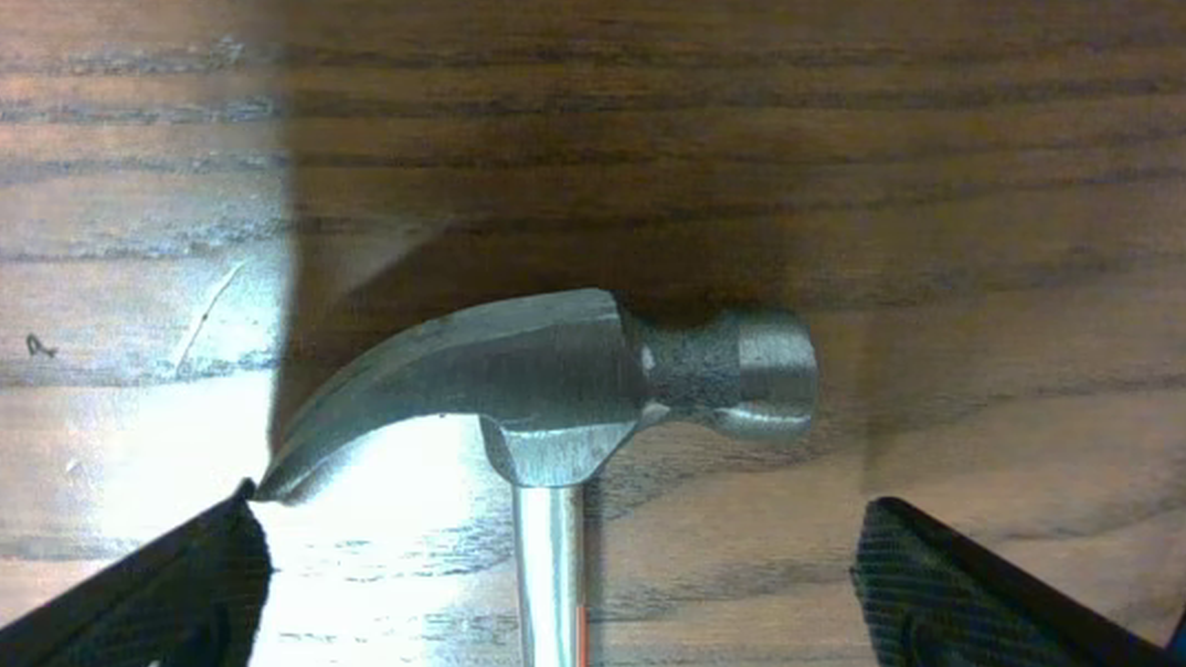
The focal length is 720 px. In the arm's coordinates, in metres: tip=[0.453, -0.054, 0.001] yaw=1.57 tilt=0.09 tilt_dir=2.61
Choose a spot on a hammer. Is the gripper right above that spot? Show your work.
Hammer: pixel (551, 365)
Spot straight below the gripper: (553, 529)
Gap right in the picture ≈ -0.001 m
Gap up in the picture ≈ 0.030 m
Picture right, in the arm's axes = (cos(yaw), sin(yaw)) = (cos(1.57), sin(1.57)) = (0.001, 1.000)
Picture up, in the arm's axes = (-sin(yaw), cos(yaw)) = (-1.000, 0.001)
Move = gap right × picture right + gap up × picture up = -0.001 × (0.001, 1.000) + 0.030 × (-1.000, 0.001) = (-0.030, -0.001) m
Target = tip + move = (0.453, -0.054) + (-0.030, -0.001) = (0.423, -0.055) m
Distance to move = √((-0.030)² + (-0.001)²) = 0.030 m
Lined up (within 0.02 m)? 0.030 ≥ 0.02, so no
